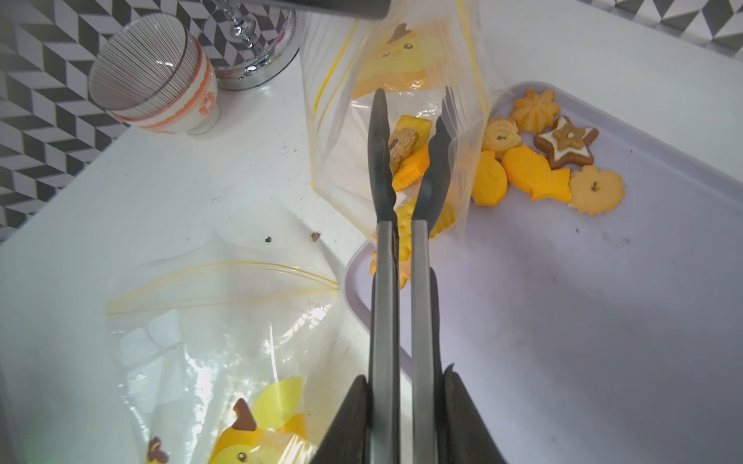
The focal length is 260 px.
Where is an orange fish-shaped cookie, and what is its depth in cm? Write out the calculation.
Location: (543, 182)
Edges: (528, 194), (547, 159)
Apparent span = √((547 - 528)² + (194 - 159)²) = 40 px
Physical span ≈ 3.3 cm
Depth = focal length · physical span / apparent span = 260 · 3.3 / 40 = 21.4 cm
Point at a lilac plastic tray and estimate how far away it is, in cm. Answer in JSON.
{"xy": [592, 311], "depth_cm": 19.1}
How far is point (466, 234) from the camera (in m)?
0.224
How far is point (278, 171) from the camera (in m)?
0.281
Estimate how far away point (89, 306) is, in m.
0.269
